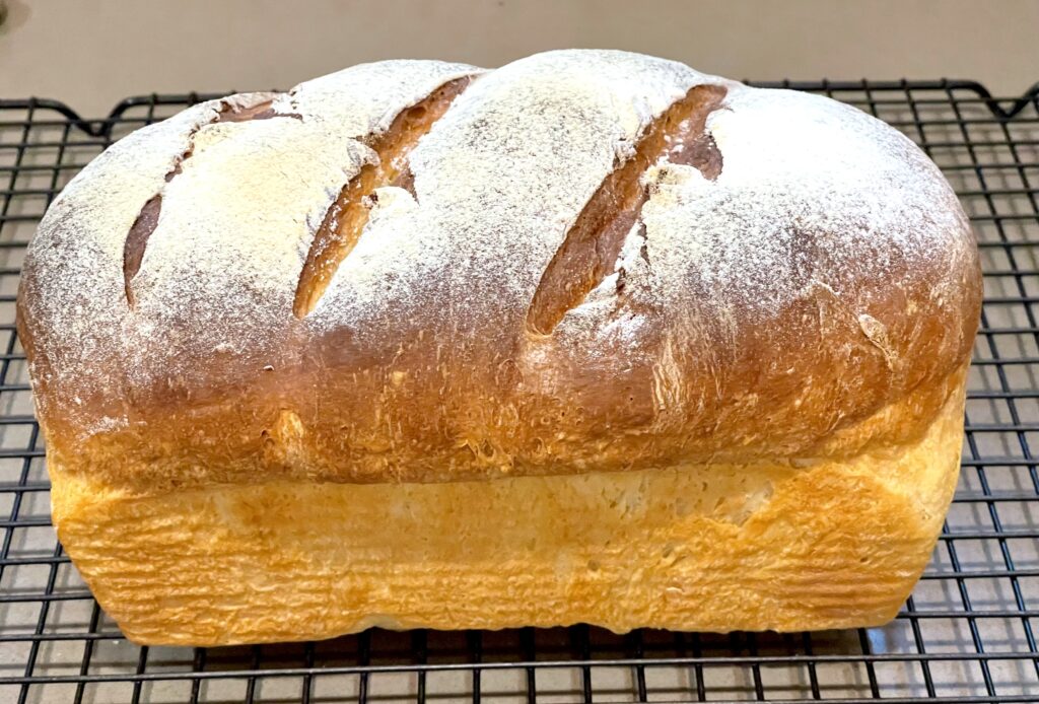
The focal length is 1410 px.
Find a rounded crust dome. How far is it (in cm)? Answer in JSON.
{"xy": [463, 269], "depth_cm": 34.2}
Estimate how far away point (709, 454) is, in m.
0.349
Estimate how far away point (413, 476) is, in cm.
34.9
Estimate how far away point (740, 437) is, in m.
0.344
